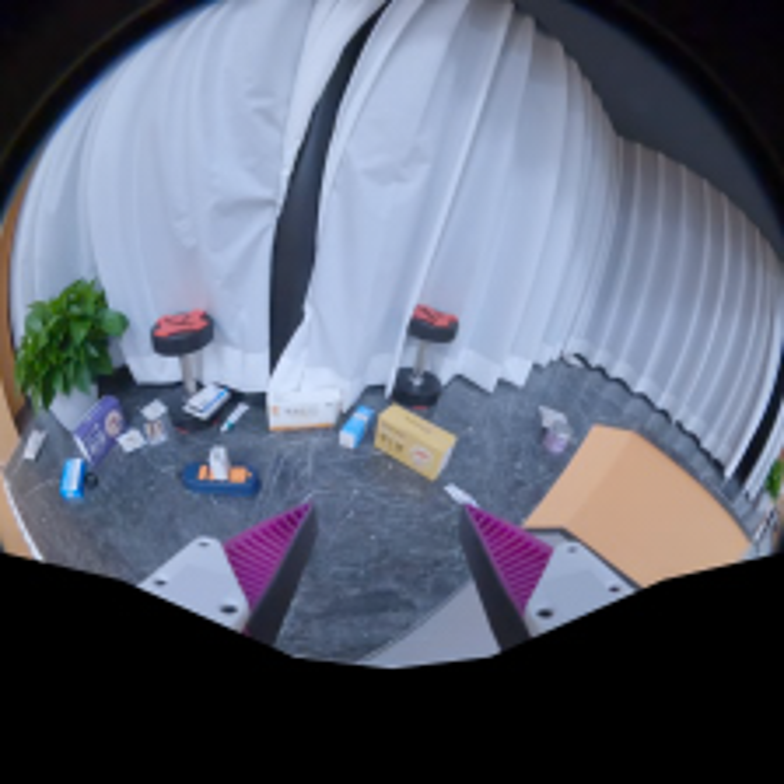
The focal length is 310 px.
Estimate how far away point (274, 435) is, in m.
0.71
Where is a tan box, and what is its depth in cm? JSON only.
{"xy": [425, 446], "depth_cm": 65.2}
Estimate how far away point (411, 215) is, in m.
0.56
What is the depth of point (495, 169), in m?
0.60
